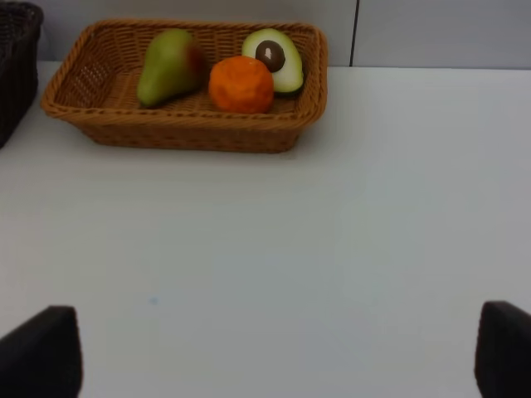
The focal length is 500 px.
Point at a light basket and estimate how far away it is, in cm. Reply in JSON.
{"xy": [183, 129], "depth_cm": 52.2}
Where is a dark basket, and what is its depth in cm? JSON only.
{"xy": [17, 65], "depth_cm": 55.4}
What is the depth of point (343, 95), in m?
0.631
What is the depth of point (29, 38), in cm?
55.6
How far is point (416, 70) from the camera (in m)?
0.664
